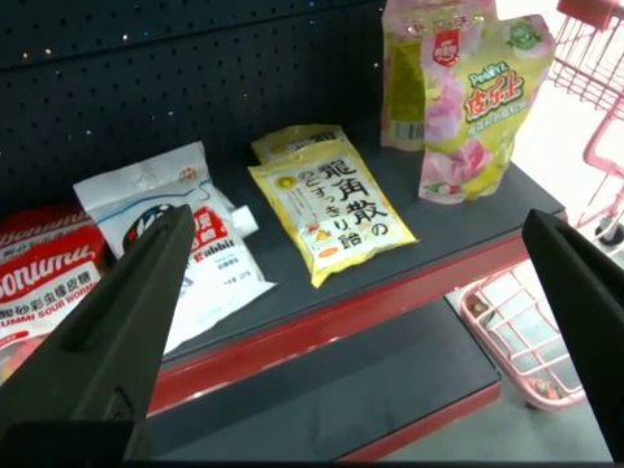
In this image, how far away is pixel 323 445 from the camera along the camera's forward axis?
70.9 centimetres

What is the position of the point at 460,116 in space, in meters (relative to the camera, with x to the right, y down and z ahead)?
(0.162, -0.127, 0.457)

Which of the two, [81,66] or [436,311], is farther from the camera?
[436,311]

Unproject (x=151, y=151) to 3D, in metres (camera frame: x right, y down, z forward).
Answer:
(-0.207, -0.106, 0.562)

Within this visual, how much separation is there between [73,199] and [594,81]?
0.66 m

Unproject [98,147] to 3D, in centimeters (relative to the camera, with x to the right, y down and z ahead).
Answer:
(-26.0, -10.5, 53.1)

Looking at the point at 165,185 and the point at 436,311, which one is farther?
the point at 436,311

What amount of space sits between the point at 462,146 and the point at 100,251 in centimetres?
40.2

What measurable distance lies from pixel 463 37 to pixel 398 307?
29.9cm

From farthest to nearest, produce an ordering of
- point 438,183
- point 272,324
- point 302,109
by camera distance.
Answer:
point 302,109
point 438,183
point 272,324

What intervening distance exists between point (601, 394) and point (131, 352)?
0.10 m

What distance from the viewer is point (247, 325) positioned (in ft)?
1.38

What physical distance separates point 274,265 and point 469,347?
0.53 m

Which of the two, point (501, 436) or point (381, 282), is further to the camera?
point (501, 436)

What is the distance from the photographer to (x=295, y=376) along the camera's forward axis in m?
0.78

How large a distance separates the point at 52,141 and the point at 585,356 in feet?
1.85

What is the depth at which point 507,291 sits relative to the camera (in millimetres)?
1016

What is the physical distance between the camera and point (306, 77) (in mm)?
580

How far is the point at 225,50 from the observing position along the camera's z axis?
1.684ft

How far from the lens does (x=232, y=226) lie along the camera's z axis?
1.530 feet

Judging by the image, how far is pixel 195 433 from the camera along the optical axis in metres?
0.72

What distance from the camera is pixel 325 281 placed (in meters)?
0.45

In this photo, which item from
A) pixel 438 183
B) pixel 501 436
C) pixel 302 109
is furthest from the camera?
pixel 501 436
